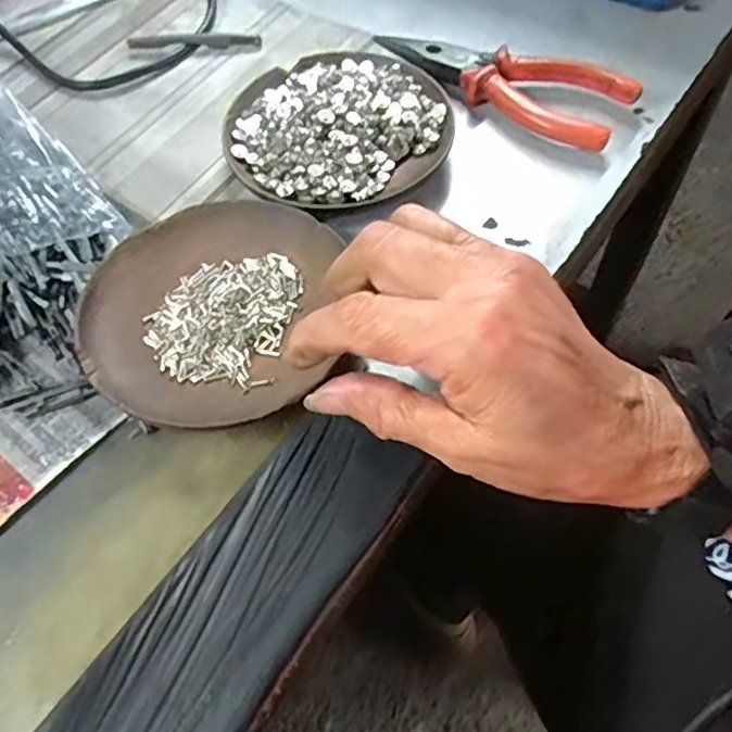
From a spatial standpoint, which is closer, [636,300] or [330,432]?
[330,432]

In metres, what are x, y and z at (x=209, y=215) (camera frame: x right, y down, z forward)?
(-0.072, -0.069, 0.305)

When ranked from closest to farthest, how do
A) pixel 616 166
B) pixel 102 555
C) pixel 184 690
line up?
pixel 184 690, pixel 102 555, pixel 616 166

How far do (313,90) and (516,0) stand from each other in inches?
6.21

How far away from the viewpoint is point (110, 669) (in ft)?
0.68

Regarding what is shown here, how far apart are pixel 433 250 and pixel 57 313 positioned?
0.17 m

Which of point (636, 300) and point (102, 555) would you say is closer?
point (102, 555)

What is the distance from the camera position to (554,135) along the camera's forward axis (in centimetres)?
34.0

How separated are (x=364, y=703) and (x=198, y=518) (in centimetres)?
65.2

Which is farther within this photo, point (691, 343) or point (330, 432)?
point (691, 343)

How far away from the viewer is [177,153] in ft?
1.16

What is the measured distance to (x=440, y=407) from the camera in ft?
0.70

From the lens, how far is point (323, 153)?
32.0 centimetres

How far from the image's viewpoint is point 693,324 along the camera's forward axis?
1.07 m

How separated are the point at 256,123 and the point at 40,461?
19.4 centimetres

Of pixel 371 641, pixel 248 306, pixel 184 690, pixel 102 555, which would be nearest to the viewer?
pixel 184 690

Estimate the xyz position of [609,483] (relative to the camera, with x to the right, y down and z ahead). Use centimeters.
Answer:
(7.6, 3.7, 20.6)

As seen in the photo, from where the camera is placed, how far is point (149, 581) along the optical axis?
23.2cm

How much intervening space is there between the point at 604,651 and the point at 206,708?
0.27m

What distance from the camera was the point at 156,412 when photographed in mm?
247

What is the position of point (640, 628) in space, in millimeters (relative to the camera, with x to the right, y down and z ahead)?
(154, 147, 373)

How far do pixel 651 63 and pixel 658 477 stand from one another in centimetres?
28.2

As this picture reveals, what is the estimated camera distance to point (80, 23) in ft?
1.37
